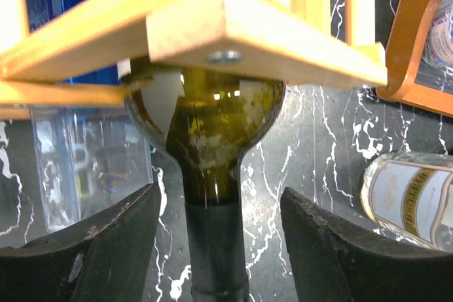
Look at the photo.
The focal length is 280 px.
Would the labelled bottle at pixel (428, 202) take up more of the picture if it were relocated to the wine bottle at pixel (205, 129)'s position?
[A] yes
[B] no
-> A
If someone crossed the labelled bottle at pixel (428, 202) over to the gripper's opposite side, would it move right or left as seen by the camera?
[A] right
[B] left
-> B
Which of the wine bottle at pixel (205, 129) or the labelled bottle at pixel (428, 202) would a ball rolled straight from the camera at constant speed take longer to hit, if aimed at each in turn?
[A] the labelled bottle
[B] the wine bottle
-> A
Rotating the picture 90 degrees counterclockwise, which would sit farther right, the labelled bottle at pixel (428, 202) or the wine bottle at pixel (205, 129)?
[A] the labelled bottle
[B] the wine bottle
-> A
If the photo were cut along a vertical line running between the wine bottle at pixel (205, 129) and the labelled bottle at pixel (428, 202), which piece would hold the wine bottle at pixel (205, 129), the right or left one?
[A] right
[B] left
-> B
